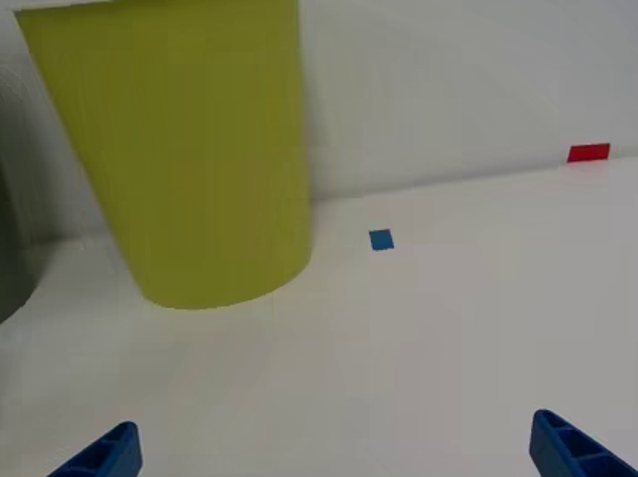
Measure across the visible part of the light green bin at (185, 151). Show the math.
Physical size: about 16.8 cm
Opposite edges: (77, 154), (306, 133)
Size in the image = sqrt((306 - 77)^2 + (154 - 133)^2) = 230 px
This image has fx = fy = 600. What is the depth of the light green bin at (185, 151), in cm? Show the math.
Depth = focal length * physical size / size in the image = 600 * 16.8 / 230 = 43.8 cm
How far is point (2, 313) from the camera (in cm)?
48.9
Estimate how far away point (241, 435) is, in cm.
34.5
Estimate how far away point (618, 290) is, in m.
0.425
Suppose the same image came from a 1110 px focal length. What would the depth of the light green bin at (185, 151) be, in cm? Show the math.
Depth = focal length * physical size / size in the image = 1110 * 16.8 / 230 = 81.1 cm
